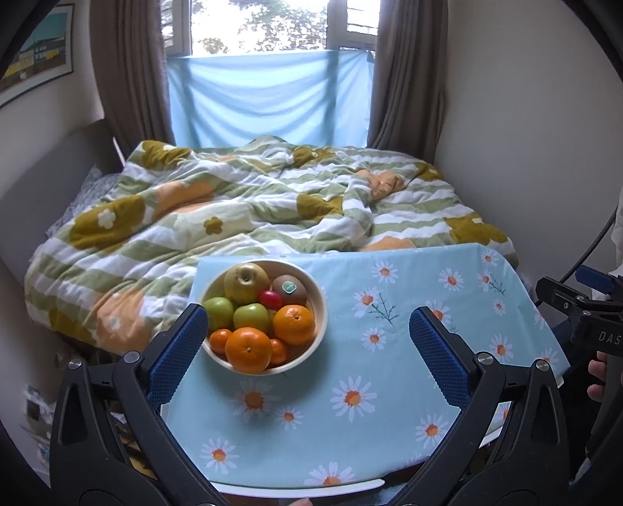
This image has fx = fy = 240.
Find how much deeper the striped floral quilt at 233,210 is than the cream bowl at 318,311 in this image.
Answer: ~44.2 centimeters.
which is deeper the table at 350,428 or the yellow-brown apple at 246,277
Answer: The yellow-brown apple.
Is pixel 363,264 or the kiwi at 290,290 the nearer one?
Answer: The kiwi at 290,290.
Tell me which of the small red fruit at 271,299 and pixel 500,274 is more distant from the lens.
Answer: Pixel 500,274.
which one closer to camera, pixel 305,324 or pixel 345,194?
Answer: Pixel 305,324.
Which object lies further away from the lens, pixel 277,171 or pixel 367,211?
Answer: Pixel 277,171.
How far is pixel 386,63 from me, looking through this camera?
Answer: ~104.7 centimeters.
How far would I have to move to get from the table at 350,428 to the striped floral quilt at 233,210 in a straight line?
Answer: ~72.5 centimeters.
